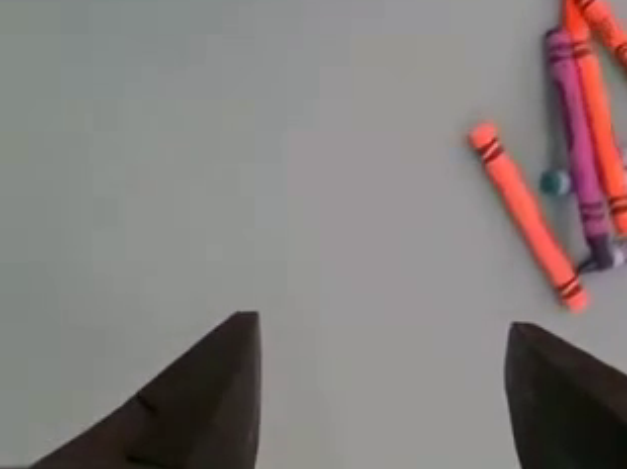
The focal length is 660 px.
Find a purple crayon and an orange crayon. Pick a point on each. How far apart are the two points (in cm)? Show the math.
Purple crayon: pixel (559, 51), depth: about 22.6 cm
Orange crayon: pixel (502, 168), depth: about 22.3 cm
Offset across the image: about 4.6 cm
Depth offset = 22.6 - 22.3 = 0.3 cm
Total distance = sqrt(offset across the image^2 + depth offset^2) = sqrt(4.6^2 + 0.3^2) = 4.6 cm
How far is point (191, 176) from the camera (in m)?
0.20
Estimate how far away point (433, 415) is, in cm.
22.6
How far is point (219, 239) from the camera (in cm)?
20.1
